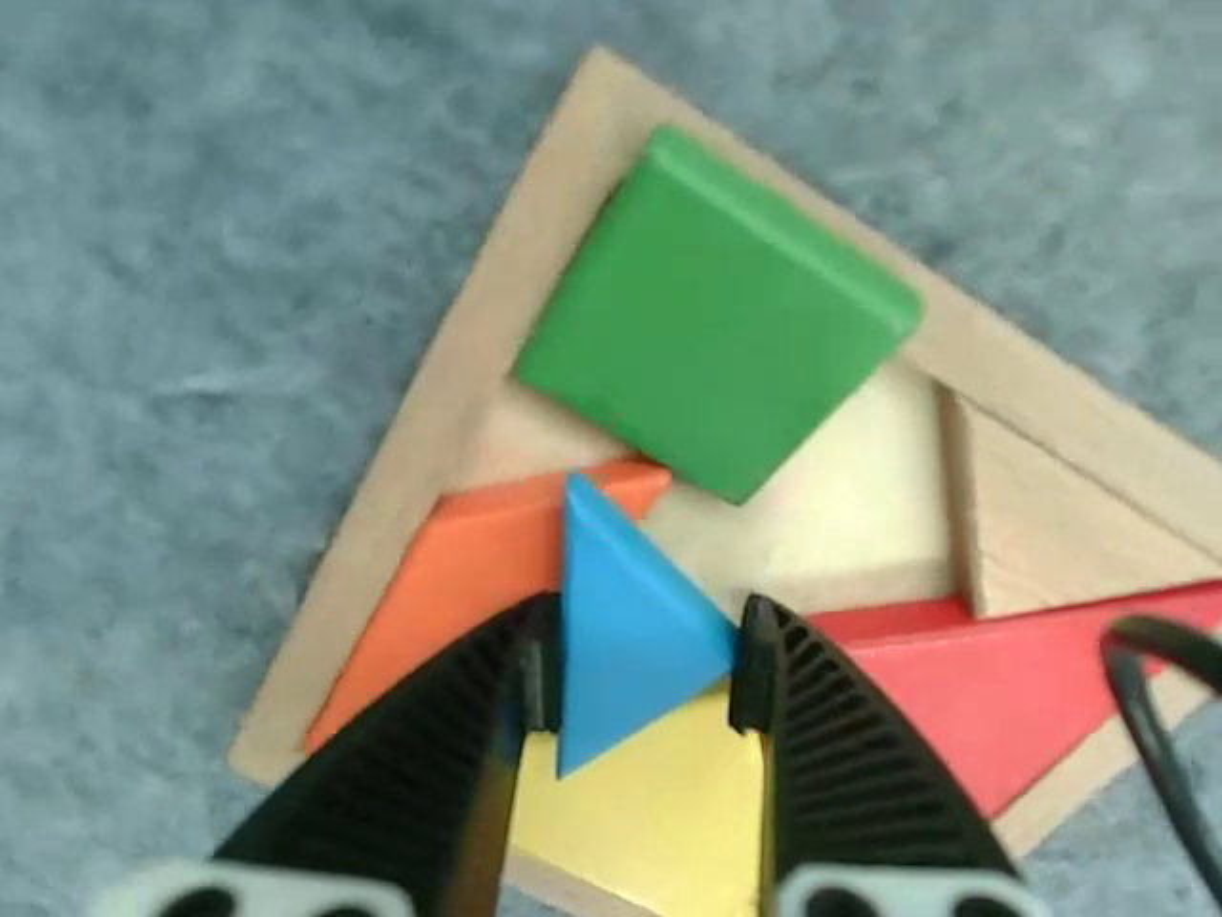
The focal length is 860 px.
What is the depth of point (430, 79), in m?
0.095
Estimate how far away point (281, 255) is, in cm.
10.4
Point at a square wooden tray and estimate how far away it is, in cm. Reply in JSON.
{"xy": [573, 136], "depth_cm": 9.2}
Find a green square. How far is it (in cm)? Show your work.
Location: (718, 318)
Endpoints: (581, 244), (835, 407)
Apparent size = sqrt((835 - 581)^2 + (407 - 244)^2) = 302 px
True size ≈ 3.4 cm
Distance from the camera = focal length * true size / apparent size = 860 * 3.4 / 302 = 9.7 cm
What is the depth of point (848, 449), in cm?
11.3
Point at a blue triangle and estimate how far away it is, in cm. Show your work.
Location: (615, 572)
Endpoints: (561, 625), (733, 629)
Apparent size = sqrt((733 - 561)^2 + (629 - 625)^2) = 172 px
True size ≈ 2.4 cm
Distance from the camera = focal length * true size / apparent size = 860 * 2.4 / 172 = 12.0 cm
